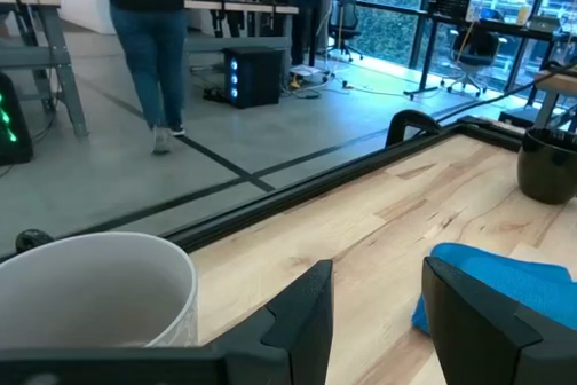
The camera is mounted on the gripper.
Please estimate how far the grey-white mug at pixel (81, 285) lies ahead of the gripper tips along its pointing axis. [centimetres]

9.2 centimetres

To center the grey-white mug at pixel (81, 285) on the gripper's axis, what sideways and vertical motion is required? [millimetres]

left by 166 millimetres, down by 61 millimetres

